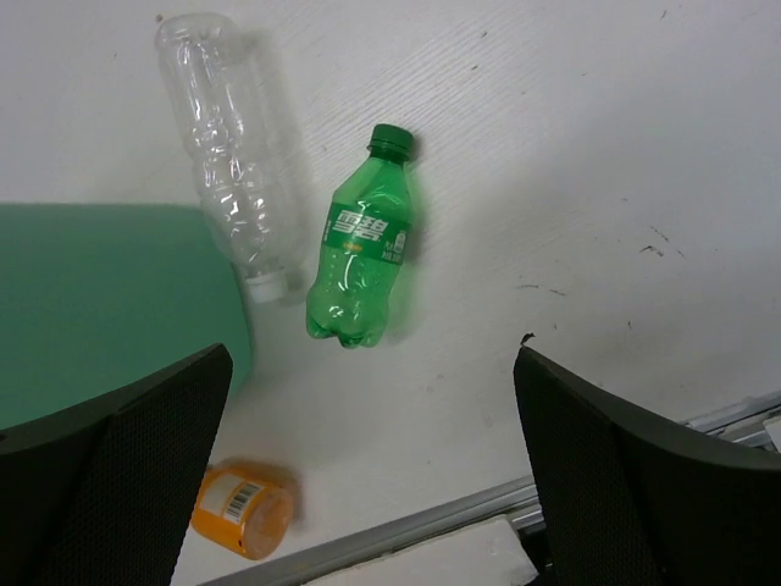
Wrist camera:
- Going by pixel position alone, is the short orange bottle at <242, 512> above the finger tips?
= no
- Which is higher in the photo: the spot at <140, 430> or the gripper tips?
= the gripper tips
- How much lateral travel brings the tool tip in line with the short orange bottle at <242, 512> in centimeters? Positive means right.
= -11.9
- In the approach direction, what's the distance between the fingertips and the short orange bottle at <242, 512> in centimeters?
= 3.2
